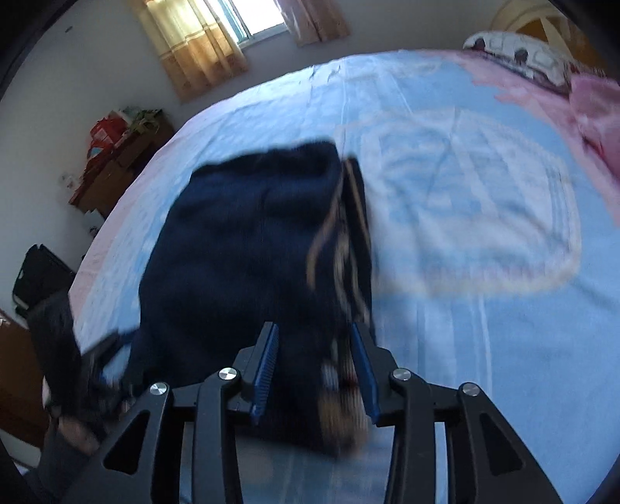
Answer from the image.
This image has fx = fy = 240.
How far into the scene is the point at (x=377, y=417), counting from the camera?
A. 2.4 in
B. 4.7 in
A
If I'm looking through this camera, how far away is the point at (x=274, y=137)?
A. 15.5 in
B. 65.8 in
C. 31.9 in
A
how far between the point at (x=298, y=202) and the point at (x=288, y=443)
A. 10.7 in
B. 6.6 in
B
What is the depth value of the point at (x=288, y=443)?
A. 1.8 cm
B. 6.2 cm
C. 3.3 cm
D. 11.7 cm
D
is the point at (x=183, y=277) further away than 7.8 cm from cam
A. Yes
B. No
A
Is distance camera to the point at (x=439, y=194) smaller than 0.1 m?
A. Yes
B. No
B
